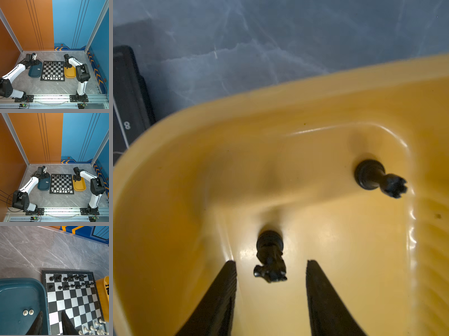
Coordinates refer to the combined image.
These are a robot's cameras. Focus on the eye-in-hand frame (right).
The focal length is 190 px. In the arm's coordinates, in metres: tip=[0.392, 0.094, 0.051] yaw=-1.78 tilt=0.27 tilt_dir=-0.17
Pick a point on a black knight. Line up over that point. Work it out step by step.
Black knight: at (270, 259)
Going straight down, the gripper lands at: (268, 247)
Gap right in the picture ~ 0.001 m
Gap up in the picture ~ -0.005 m
Picture right, in the arm's axes = (cos(yaw), sin(yaw)) = (cos(-1.78), sin(-1.78)) = (-0.208, -0.978)
Picture up, in the arm's axes = (-sin(yaw), cos(yaw)) = (0.978, -0.208)
Move = gap right * picture right + gap up * picture up = 0.001 * (-0.208, -0.978) + (-0.005) * (0.978, -0.208) = (-0.005, 0.000) m
New position = tip + move = (0.392, 0.094) + (-0.005, 0.000) = (0.387, 0.094) m
Distance to move = sqrt((-0.005)**2 + 0.000**2) = 0.005 m
Already lined up (within 0.02 m)? 0.005 < 0.02, so yes
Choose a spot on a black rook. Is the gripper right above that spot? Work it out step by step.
Black rook: at (379, 178)
Going straight down, the gripper lands at: (268, 247)
Gap right in the picture ~ 0.060 m
Gap up in the picture ~ 0.039 m
Picture right, in the arm's axes = (cos(yaw), sin(yaw)) = (cos(-1.78), sin(-1.78)) = (-0.208, -0.978)
Picture up, in the arm's axes = (-sin(yaw), cos(yaw)) = (0.978, -0.208)
Move = gap right * picture right + gap up * picture up = 0.060 * (-0.208, -0.978) + 0.039 * (0.978, -0.208) = (0.026, -0.067) m
New position = tip + move = (0.392, 0.094) + (0.026, -0.067) = (0.418, 0.027) m
Distance to move = sqrt(0.026**2 + (-0.067)**2) = 0.072 m
Lined up (within 0.02 m)? 0.072 >= 0.02, so no
